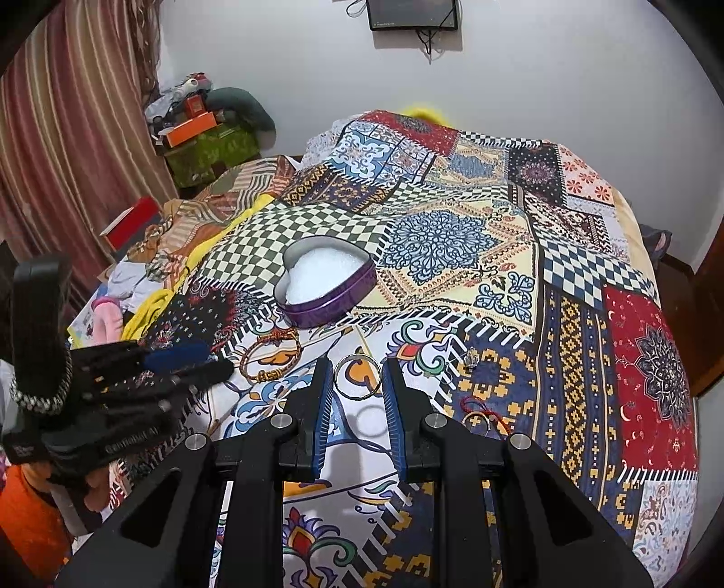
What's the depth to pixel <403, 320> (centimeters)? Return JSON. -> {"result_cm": 21.6}
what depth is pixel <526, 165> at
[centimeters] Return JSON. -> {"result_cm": 53.4}
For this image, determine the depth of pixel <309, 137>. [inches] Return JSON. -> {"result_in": 57.2}
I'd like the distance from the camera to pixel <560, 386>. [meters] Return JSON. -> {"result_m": 0.151}
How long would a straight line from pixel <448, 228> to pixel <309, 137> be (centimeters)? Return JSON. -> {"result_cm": 149.0}
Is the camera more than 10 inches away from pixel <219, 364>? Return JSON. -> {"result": false}
